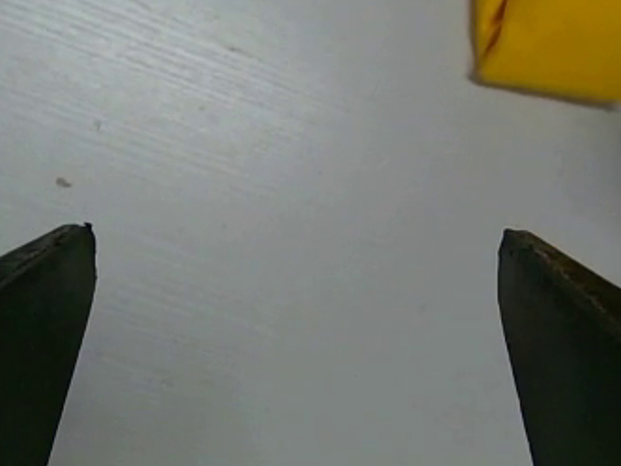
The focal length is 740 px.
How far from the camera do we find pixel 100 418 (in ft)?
1.13

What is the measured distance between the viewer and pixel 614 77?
1.367 feet

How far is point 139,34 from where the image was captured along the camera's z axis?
1.095 feet

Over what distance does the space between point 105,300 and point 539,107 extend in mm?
266

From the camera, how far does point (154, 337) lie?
350 millimetres

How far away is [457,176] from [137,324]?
0.618 feet

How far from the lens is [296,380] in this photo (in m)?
0.38

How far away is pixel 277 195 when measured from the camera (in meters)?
0.37

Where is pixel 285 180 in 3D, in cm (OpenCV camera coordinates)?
(-1.3, -2.7, 36.9)

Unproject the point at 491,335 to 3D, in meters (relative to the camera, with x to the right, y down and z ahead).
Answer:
(0.103, 0.058, 0.425)

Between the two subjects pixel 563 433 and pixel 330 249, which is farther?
pixel 330 249

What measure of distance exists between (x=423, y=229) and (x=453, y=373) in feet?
0.27

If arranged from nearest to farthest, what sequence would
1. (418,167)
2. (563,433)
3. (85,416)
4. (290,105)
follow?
1. (563,433)
2. (85,416)
3. (290,105)
4. (418,167)

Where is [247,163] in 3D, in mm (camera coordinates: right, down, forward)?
(-31, -34, 360)

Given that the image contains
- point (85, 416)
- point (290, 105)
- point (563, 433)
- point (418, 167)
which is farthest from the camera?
point (418, 167)

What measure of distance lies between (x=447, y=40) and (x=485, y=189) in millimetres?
87

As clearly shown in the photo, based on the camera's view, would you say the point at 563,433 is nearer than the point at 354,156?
Yes

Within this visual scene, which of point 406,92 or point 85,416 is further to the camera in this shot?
point 406,92

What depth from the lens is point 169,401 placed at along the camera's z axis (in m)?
0.36

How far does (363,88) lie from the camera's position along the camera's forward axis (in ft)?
1.25

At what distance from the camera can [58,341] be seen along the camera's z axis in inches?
5.24

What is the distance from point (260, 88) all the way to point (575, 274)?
26.5 centimetres

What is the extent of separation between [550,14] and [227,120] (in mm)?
189
